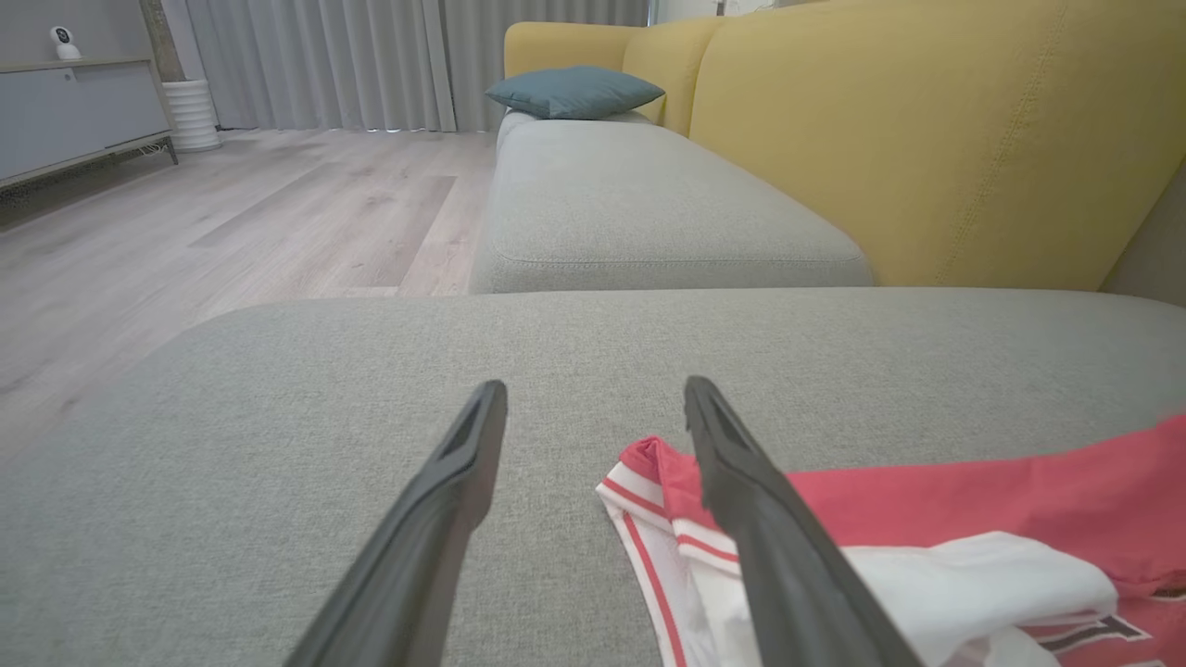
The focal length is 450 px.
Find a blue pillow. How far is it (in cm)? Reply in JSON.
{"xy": [575, 89], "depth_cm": 147.4}
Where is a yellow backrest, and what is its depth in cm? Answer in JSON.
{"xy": [927, 139], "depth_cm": 57.6}
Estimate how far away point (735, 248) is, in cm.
58.8
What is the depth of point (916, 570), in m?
0.149
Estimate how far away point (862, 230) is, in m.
0.691
